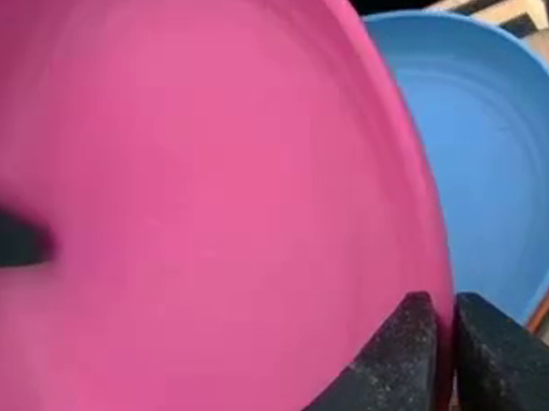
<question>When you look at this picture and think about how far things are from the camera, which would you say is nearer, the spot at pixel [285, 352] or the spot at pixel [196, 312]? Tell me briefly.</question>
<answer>The spot at pixel [285, 352], I think.</answer>
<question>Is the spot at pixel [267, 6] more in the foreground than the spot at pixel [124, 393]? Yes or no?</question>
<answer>Yes</answer>
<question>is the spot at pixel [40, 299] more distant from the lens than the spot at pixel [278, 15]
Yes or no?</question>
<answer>Yes</answer>
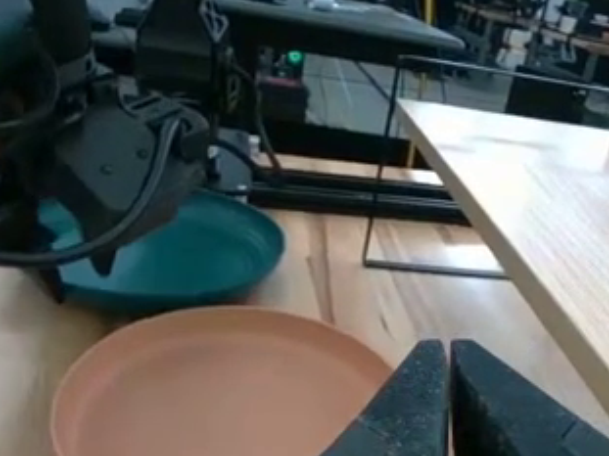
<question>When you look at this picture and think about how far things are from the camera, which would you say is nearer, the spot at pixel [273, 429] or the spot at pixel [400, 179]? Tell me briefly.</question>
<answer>The spot at pixel [273, 429], I think.</answer>
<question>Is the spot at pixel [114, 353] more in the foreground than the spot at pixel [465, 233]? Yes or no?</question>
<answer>Yes</answer>
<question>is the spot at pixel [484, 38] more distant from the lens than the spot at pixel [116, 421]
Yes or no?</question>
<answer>Yes</answer>
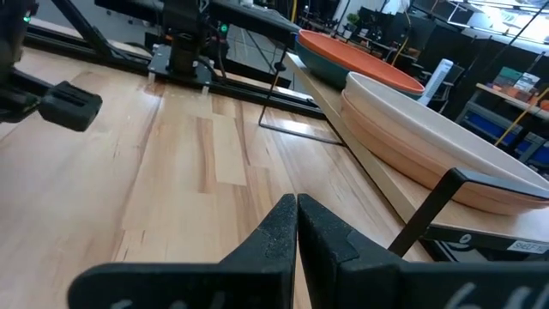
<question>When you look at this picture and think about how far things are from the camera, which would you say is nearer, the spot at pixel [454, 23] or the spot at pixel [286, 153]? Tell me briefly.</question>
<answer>The spot at pixel [286, 153], I think.</answer>
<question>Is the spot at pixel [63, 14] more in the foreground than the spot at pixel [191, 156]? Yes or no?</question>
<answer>No</answer>
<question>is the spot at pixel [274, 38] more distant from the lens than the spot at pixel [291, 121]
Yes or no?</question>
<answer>Yes</answer>
